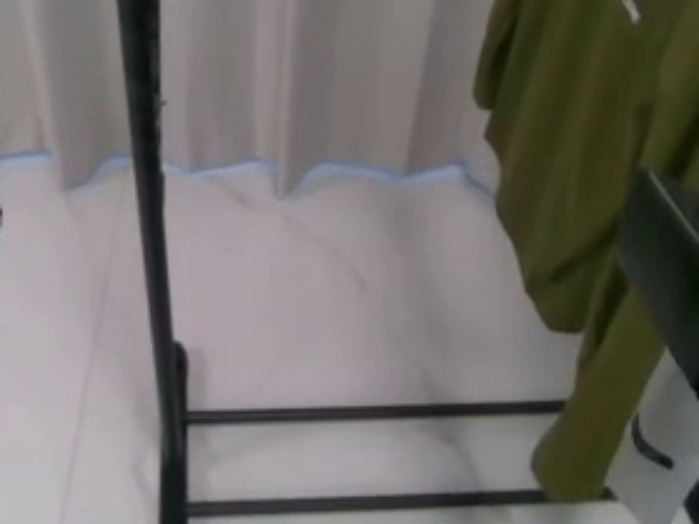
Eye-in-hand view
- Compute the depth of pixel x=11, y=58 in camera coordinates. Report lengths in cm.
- about 135 centimetres
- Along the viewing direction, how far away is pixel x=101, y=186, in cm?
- about 153 centimetres
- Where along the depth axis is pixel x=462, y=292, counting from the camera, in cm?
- about 145 centimetres
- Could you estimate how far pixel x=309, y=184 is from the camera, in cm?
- about 161 centimetres
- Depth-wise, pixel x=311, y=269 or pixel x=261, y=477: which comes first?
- pixel x=261, y=477
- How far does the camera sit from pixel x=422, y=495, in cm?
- about 115 centimetres
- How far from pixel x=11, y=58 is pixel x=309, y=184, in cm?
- about 61 centimetres
